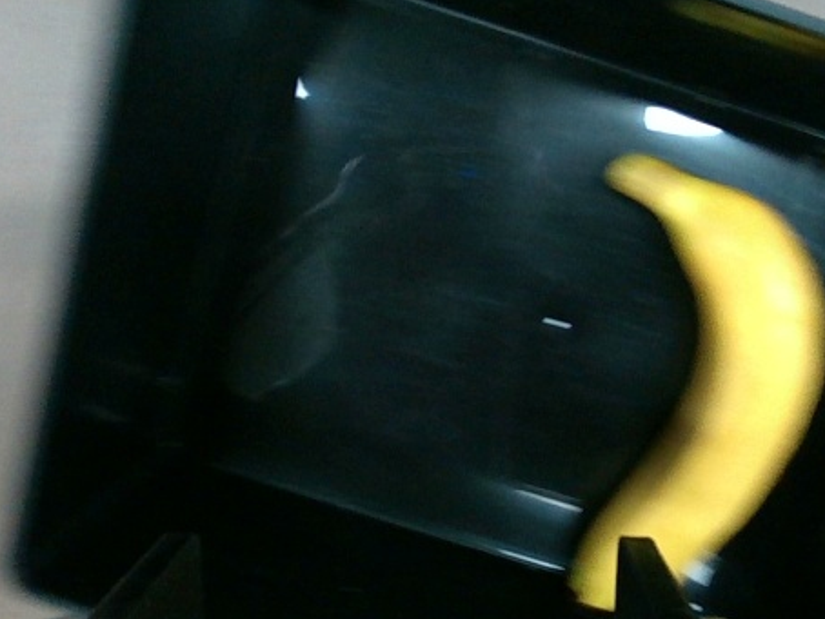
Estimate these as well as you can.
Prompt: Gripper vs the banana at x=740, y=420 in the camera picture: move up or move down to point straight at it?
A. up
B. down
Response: A.

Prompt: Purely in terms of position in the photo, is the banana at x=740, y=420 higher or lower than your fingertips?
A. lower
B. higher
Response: B.

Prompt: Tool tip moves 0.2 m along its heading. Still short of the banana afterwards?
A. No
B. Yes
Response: A.

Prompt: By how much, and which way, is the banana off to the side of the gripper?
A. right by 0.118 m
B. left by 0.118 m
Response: A.

